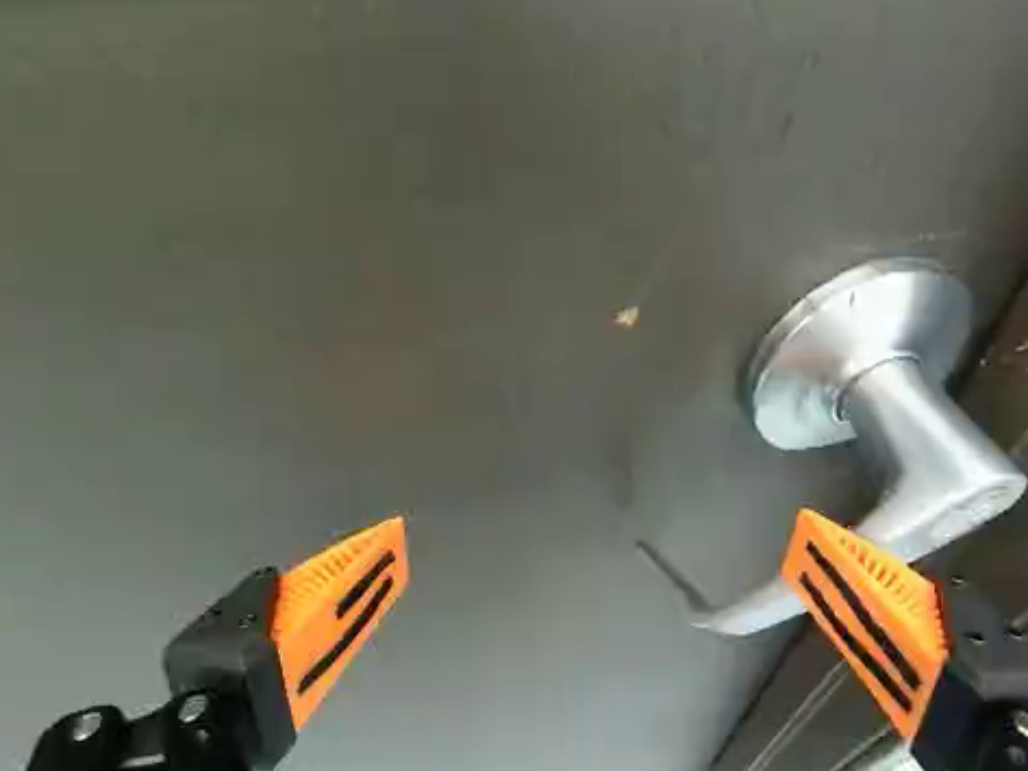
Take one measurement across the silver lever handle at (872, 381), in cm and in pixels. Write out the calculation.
Actual size ≈ 8.8 cm
Endpoints: (825, 285), (952, 540)
Size in pixels = √((952 − 825)² + (540 − 285)²) = 285 px
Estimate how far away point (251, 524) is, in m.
0.194
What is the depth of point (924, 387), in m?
0.174
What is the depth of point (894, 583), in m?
0.132
